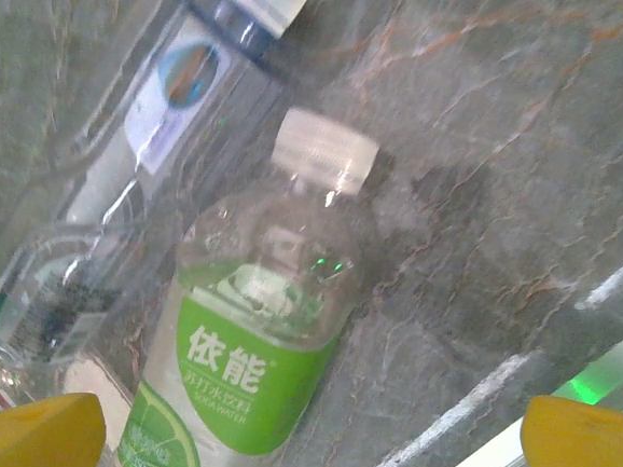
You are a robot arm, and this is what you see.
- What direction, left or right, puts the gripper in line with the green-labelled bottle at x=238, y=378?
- Should be left.
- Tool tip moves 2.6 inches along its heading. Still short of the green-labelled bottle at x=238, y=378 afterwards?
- no
